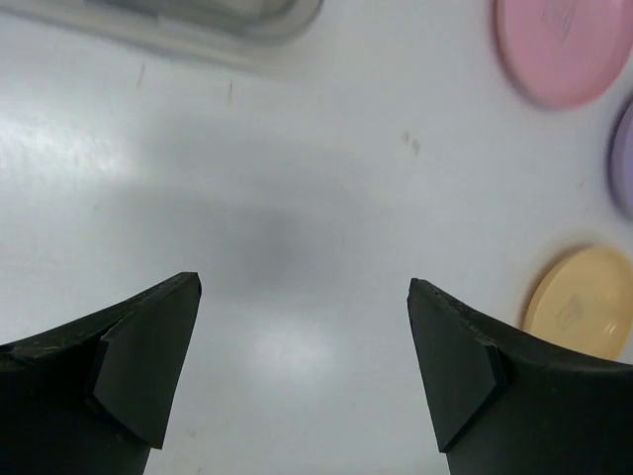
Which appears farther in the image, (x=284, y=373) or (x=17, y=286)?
(x=284, y=373)

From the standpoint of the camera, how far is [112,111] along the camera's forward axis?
0.276 m

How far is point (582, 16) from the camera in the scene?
421mm

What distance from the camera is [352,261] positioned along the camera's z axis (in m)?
0.373

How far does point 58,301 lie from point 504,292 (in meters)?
0.449

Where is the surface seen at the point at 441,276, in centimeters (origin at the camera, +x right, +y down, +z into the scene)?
(13.4, 3.8, 41.7)

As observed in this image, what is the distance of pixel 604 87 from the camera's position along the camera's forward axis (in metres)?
0.439

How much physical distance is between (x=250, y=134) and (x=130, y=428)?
256 mm

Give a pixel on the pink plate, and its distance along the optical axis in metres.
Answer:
(569, 45), 0.421 metres

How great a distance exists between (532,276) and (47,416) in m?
0.510

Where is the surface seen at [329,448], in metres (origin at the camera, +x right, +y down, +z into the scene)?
(0.014, 0.218, 0.405)

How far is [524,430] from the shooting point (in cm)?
6.7

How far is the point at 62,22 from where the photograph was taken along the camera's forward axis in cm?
25.6

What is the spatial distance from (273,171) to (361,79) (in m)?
0.114

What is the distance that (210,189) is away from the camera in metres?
0.311

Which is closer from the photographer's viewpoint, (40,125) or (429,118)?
(40,125)

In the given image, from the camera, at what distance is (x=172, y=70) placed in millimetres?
285

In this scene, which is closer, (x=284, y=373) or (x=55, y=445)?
(x=55, y=445)
